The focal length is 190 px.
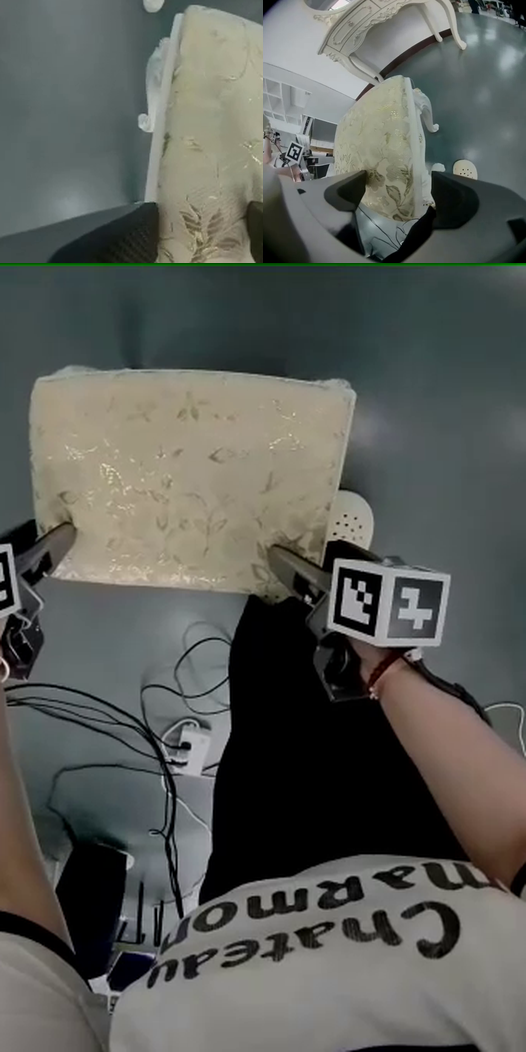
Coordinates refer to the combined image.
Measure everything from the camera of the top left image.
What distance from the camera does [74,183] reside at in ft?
1.75

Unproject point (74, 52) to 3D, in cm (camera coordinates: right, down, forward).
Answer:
(-19.4, -24.7, 60.5)

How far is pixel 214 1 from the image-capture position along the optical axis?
28.12 inches

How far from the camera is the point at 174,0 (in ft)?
2.27

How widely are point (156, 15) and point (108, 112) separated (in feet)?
1.42

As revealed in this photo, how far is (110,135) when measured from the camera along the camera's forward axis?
22.25 inches

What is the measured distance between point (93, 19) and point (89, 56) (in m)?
0.16

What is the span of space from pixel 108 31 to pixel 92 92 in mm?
232

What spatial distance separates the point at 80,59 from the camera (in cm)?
60.3

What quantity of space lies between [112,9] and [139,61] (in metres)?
0.25

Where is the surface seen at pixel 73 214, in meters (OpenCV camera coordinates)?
(-0.163, 0.217, 0.513)

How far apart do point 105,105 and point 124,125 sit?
0.267ft

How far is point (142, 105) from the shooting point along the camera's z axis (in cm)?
59.4

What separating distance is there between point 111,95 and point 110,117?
70mm

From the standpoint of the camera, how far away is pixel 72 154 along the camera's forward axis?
0.55m

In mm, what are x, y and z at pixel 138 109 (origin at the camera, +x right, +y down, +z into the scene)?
(21, -69, 592)

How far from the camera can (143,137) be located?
57.0 cm

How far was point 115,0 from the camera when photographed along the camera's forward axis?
0.66 metres
